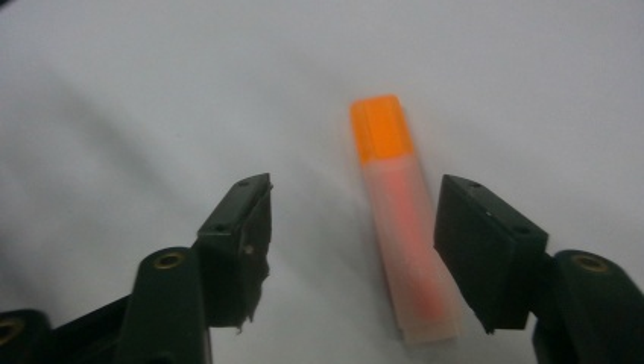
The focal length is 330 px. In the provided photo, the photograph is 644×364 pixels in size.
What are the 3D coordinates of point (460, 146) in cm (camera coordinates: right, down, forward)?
(7.2, -1.8, 17.0)

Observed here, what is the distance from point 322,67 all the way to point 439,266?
0.126 metres

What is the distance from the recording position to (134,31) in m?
0.216

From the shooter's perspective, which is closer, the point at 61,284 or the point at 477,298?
the point at 477,298

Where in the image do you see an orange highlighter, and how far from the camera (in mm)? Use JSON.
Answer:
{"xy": [398, 228], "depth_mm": 145}

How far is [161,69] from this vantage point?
0.668 feet

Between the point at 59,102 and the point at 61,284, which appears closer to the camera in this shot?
the point at 61,284

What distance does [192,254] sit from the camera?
0.068 meters

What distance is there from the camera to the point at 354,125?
0.546 ft

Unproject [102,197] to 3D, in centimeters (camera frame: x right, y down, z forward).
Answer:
(-11.9, 0.9, 17.8)

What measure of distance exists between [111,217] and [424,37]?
20.2 centimetres

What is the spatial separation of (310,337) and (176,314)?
10.6 cm

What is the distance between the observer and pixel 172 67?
203 millimetres

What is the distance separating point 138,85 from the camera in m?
0.201

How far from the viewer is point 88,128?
0.194m

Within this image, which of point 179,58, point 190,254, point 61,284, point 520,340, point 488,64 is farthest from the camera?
point 179,58

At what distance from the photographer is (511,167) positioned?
0.537ft

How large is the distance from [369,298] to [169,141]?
5.37 inches
